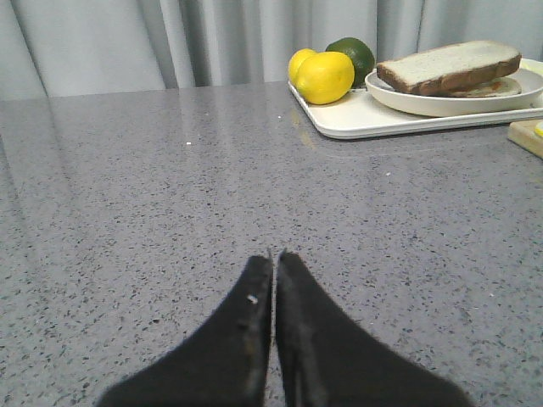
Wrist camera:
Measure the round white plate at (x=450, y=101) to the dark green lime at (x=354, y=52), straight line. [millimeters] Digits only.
195

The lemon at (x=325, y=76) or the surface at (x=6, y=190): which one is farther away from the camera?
lemon at (x=325, y=76)

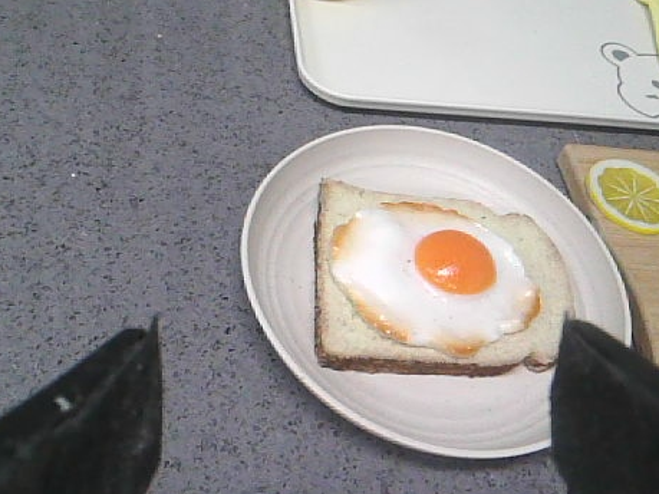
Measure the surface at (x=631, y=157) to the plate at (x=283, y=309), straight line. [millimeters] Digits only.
263

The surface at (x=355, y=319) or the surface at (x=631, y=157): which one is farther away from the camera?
surface at (x=631, y=157)

